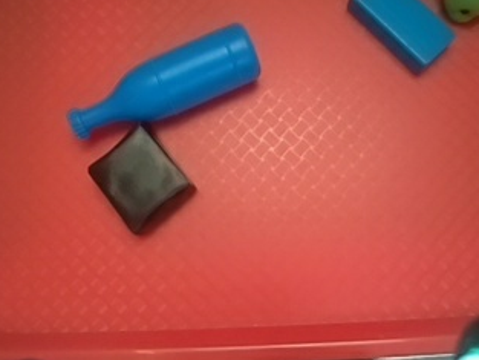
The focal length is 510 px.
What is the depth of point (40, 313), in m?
0.289
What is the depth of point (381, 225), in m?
0.296
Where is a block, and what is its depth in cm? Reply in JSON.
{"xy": [401, 20], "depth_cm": 29.4}
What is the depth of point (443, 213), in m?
0.297
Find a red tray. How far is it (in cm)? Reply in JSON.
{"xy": [267, 337], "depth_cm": 28.1}
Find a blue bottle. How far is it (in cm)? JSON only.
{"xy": [170, 81], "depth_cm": 27.7}
